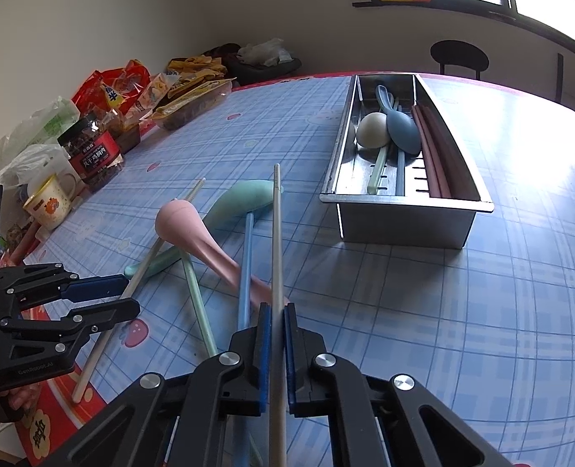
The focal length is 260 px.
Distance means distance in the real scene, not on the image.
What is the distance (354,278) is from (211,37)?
58.23 inches

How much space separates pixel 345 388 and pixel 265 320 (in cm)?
4.9

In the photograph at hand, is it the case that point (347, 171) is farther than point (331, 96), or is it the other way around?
point (331, 96)

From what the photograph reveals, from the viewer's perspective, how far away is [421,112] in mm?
261

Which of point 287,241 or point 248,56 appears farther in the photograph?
point 248,56

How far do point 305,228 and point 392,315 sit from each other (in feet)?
0.282

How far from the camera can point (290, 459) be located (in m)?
0.083

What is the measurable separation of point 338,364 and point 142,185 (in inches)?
13.71

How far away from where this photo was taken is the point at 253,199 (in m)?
0.194

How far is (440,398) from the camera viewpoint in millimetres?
85

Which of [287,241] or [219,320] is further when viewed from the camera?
[287,241]

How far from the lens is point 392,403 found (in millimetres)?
60

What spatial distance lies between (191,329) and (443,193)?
19.9 centimetres

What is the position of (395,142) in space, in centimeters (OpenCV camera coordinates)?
(9.8, -8.3, 20.8)

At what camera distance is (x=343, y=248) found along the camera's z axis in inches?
6.33

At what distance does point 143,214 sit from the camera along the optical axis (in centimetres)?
26.1

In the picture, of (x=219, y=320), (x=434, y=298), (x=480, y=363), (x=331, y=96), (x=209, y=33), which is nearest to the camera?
(x=480, y=363)

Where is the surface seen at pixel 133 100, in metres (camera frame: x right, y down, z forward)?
(-0.495, -0.445, 0.647)

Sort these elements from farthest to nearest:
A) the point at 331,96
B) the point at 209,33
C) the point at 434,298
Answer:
the point at 209,33, the point at 331,96, the point at 434,298

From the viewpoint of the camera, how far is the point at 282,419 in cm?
8.9

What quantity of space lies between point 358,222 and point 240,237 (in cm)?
9.0

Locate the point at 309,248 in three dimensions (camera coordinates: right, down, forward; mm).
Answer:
(15, 10, 168)

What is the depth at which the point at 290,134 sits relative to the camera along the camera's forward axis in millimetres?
295
